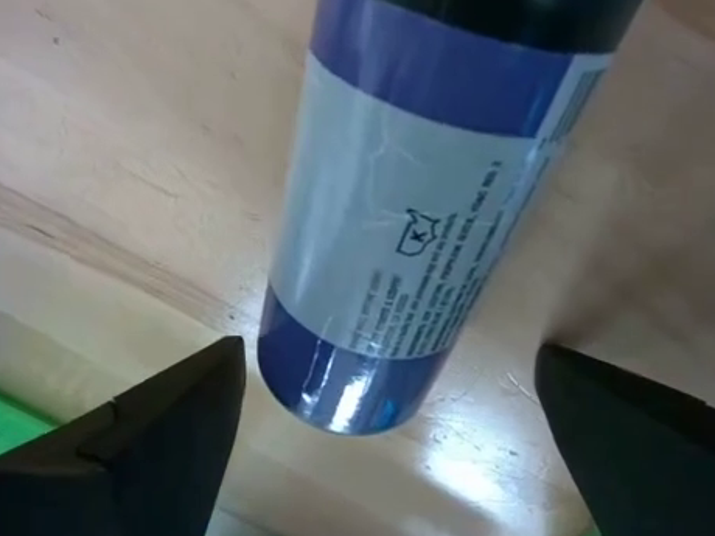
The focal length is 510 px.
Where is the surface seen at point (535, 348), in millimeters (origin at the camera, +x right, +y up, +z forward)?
(35, -16, 100)

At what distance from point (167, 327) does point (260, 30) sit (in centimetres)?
7.6

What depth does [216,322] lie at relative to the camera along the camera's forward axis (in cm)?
11.8

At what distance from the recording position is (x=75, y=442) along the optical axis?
0.062m

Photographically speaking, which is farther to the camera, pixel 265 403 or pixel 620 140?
pixel 265 403

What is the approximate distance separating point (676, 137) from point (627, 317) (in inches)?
1.31

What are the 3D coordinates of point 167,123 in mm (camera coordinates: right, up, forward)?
(-35, 26, 91)

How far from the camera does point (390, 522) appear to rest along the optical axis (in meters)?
0.149

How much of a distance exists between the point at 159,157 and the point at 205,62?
22 mm

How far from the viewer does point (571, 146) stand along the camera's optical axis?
77 mm

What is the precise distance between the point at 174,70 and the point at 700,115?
0.266 feet

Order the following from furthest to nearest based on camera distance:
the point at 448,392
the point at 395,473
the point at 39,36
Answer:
1. the point at 395,473
2. the point at 448,392
3. the point at 39,36

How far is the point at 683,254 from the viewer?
82 millimetres

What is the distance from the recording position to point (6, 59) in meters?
0.092

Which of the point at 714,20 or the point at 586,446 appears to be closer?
the point at 714,20

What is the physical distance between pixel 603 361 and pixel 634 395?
1.8 centimetres

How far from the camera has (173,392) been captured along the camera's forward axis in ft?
0.254

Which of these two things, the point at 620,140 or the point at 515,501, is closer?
the point at 620,140

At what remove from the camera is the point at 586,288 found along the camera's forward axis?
0.293 ft

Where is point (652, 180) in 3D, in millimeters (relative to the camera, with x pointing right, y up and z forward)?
(44, 13, 77)

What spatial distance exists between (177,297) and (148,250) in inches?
0.52

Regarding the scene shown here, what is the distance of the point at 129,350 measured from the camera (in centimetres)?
13.3

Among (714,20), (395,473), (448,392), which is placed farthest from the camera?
(395,473)
